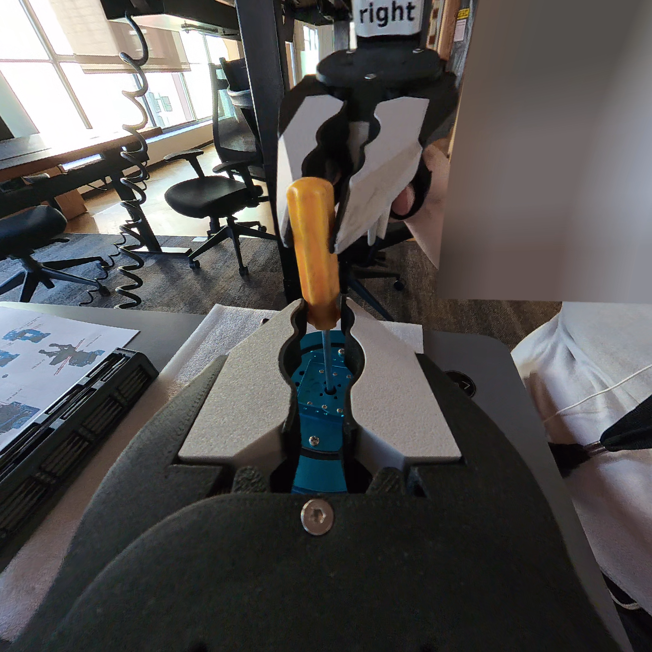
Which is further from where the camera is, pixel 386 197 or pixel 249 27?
pixel 249 27

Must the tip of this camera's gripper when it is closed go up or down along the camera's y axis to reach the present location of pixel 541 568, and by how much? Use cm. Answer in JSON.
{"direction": "down", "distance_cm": 5.6}

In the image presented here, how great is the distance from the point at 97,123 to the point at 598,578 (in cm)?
526.1

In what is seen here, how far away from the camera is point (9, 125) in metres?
2.674

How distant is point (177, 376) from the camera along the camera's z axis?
0.300 meters

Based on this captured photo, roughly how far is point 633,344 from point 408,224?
0.208 m

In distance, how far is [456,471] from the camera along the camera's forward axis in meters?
0.061

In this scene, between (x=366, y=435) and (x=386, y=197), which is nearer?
(x=366, y=435)

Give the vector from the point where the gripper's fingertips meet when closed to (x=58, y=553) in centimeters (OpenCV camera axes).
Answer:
(-18.6, 17.3, 3.8)

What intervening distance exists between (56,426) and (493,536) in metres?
0.305

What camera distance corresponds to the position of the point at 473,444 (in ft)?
0.217

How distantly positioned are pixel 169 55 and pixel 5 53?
237.0cm

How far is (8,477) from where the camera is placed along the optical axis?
19.4cm

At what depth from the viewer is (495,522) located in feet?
0.172

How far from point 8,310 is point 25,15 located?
15.017 ft

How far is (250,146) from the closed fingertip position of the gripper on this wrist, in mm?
1848

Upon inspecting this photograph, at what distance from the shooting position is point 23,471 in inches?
7.94

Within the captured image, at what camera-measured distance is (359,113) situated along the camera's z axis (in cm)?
16.1

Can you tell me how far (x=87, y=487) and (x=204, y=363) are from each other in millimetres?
137

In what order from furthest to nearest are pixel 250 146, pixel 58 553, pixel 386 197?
pixel 250 146, pixel 58 553, pixel 386 197

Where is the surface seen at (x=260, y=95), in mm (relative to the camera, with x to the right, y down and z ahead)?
(-121, -428, 508)

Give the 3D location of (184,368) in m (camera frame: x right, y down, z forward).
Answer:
(-0.159, 0.048, 0.308)

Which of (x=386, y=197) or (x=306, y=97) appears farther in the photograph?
(x=306, y=97)

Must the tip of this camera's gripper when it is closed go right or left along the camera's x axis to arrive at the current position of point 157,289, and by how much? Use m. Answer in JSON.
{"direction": "left", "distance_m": 1.053}

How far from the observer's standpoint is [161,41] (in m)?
4.074

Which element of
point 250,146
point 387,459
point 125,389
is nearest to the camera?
point 387,459

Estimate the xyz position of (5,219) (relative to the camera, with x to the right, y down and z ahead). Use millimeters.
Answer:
(-1661, -554, 1419)
